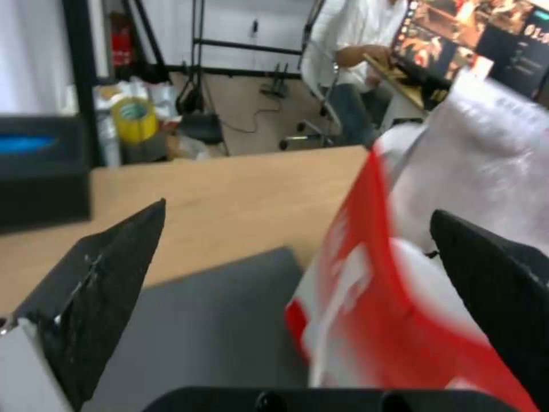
farther one between pixel [513, 348] and pixel [385, 26]: pixel [385, 26]
pixel [163, 47] depth from viewpoint (m): 2.50
depth at pixel [351, 32] (m): 1.75
pixel [425, 329] depth from viewpoint (m): 0.18
